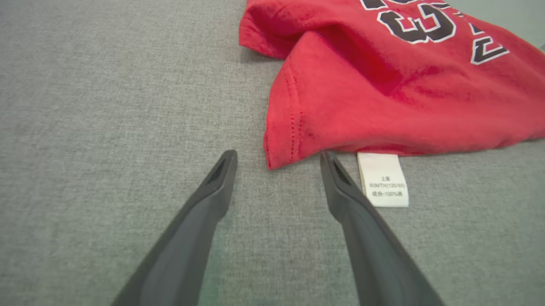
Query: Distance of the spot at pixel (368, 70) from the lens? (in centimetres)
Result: 14.8
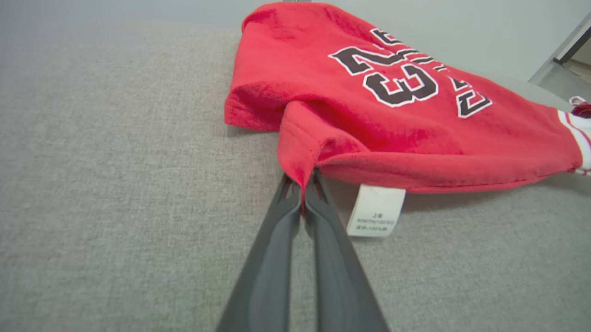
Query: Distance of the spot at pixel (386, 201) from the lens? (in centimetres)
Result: 12.2
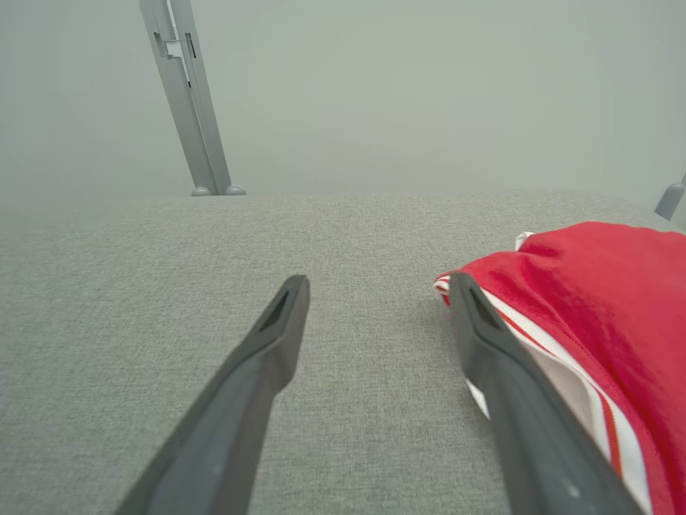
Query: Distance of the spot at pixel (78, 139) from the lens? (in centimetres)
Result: 66.4
